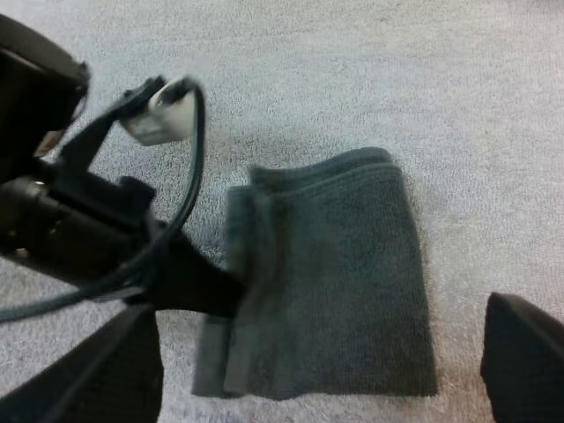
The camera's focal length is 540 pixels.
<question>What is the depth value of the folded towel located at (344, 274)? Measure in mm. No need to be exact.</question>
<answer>about 359 mm</answer>
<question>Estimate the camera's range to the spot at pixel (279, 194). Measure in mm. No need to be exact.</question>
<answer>about 394 mm</answer>
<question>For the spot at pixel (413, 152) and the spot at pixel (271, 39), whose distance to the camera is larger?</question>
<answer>the spot at pixel (271, 39)</answer>
